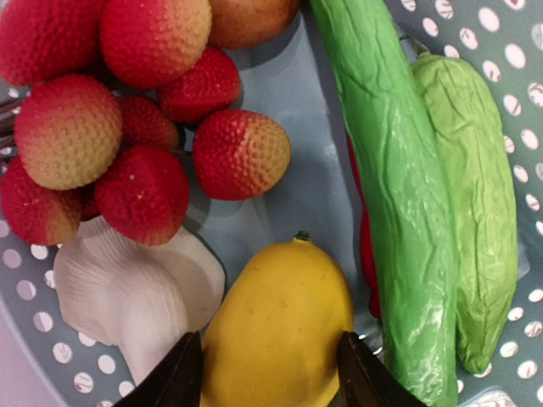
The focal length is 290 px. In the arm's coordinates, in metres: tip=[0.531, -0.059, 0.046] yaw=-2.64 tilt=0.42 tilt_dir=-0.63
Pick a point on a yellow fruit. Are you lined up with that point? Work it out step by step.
Yellow fruit: at (270, 342)
Going straight down, the gripper lands at: (269, 346)
Gap right in the image ~ 0.003 m
Gap up in the image ~ 0.009 m
Image right, in the arm's axes = (cos(yaw), sin(yaw)) = (cos(-2.64), sin(-2.64)) = (-0.877, -0.481)
Image up, in the arm's axes = (-sin(yaw), cos(yaw)) = (0.481, -0.877)
Move = gap right * image right + gap up * image up = 0.003 * (-0.877, -0.481) + 0.009 * (0.481, -0.877) = (0.002, -0.009) m
Target = tip + move = (0.531, -0.059) + (0.002, -0.009) = (0.533, -0.068) m
Length of the move = sqrt(0.002**2 + (-0.009)**2) = 0.009 m
Lined up (within 0.02 m)? 0.009 < 0.02, so yes
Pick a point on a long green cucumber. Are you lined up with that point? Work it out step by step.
Long green cucumber: at (385, 116)
Going straight down, the gripper lands at: (269, 346)
Gap right in the image ~ 0.036 m
Gap up in the image ~ 0.077 m
Image right, in the arm's axes = (cos(yaw), sin(yaw)) = (cos(-2.64), sin(-2.64)) = (-0.877, -0.481)
Image up, in the arm's axes = (-sin(yaw), cos(yaw)) = (0.481, -0.877)
Move = gap right * image right + gap up * image up = 0.036 * (-0.877, -0.481) + 0.077 * (0.481, -0.877) = (0.005, -0.085) m
Target = tip + move = (0.531, -0.059) + (0.005, -0.085) = (0.536, -0.144) m
Length of the move = sqrt(0.005**2 + (-0.085)**2) = 0.085 m
Lined up (within 0.02 m)? 0.085 >= 0.02, so no
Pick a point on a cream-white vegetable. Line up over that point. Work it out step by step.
Cream-white vegetable: at (132, 296)
Going straight down, the gripper lands at: (269, 346)
Gap right in the image ~ -0.047 m
Gap up in the image ~ 0.018 m
Image right, in the arm's axes = (cos(yaw), sin(yaw)) = (cos(-2.64), sin(-2.64)) = (-0.877, -0.481)
Image up, in the arm's axes = (-sin(yaw), cos(yaw)) = (0.481, -0.877)
Move = gap right * image right + gap up * image up = -0.047 * (-0.877, -0.481) + 0.018 * (0.481, -0.877) = (0.050, 0.007) m
Target = tip + move = (0.531, -0.059) + (0.050, 0.007) = (0.581, -0.052) m
Length of the move = sqrt(0.050**2 + 0.007**2) = 0.050 m
Already lined up (within 0.02 m)? 0.050 >= 0.02, so no
